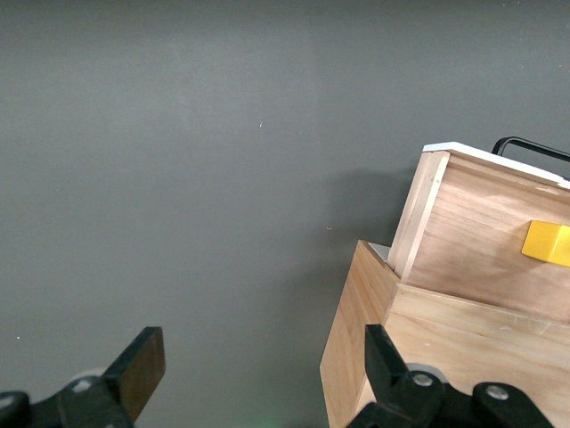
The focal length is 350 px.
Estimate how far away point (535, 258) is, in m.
0.48
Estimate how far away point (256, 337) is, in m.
0.63
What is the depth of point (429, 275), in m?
0.49
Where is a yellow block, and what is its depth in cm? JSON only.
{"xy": [547, 242], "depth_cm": 44.5}
